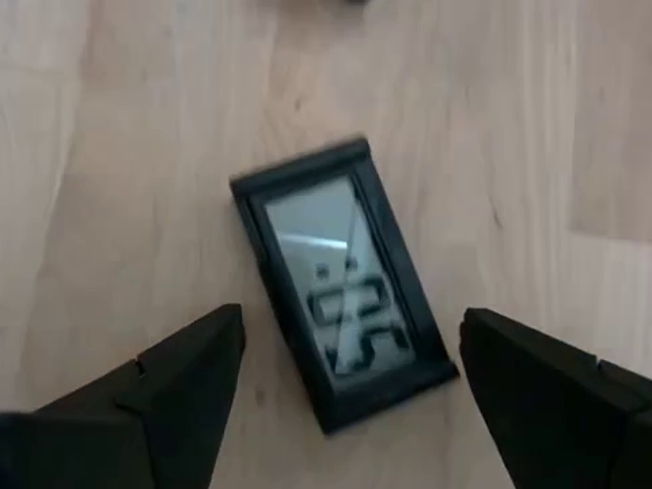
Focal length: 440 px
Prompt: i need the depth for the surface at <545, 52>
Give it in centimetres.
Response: about 13.1 cm

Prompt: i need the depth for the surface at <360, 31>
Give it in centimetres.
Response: about 12.0 cm

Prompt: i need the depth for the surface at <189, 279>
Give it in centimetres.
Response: about 10.4 cm

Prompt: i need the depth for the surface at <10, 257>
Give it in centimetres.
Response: about 9.7 cm

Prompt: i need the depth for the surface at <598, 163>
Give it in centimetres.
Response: about 12.9 cm

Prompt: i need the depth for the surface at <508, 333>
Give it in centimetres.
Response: about 8.7 cm

